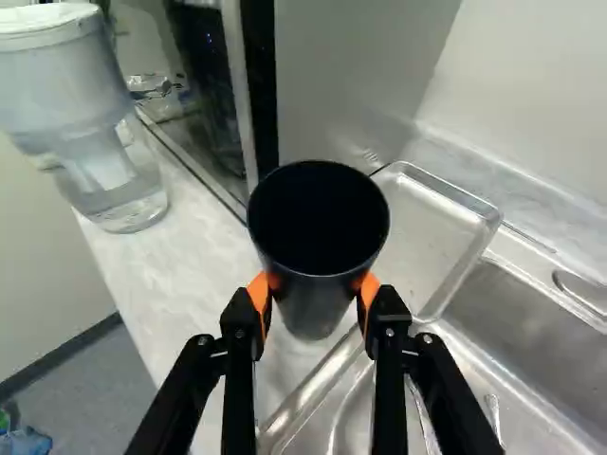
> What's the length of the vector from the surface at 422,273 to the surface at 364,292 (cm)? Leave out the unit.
23.9
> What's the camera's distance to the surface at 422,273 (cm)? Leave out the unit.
35.0
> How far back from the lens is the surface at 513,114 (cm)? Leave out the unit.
38.4
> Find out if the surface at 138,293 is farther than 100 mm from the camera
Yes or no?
yes
